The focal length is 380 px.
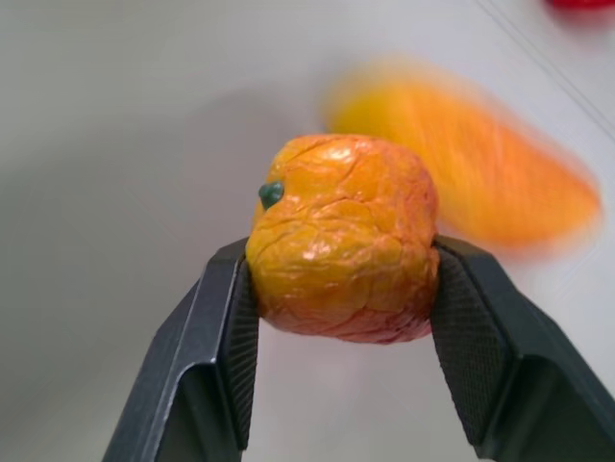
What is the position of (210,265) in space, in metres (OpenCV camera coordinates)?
(-0.018, 0.007, 0.075)

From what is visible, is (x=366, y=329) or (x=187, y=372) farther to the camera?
(x=366, y=329)

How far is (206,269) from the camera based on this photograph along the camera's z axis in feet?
0.244

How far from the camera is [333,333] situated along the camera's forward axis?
0.080 meters

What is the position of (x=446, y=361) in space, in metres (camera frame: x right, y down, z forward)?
(0.029, 0.027, 0.077)

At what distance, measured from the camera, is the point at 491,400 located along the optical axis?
63 mm

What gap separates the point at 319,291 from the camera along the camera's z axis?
0.235 ft

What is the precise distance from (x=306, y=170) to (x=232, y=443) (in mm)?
54

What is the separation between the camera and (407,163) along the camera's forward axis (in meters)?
0.084

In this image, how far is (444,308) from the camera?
78 mm

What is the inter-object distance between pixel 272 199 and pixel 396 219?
2.6 centimetres

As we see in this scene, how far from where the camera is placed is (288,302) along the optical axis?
0.074 meters

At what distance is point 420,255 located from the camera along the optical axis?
77mm

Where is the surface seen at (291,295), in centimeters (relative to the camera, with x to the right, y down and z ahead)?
(-0.2, 1.2, 7.3)

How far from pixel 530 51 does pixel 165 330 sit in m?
0.295

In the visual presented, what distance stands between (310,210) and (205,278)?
0.081ft

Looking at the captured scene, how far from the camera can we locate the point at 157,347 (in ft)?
0.203

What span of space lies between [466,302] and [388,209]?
2.3 centimetres

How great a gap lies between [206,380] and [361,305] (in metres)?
0.032
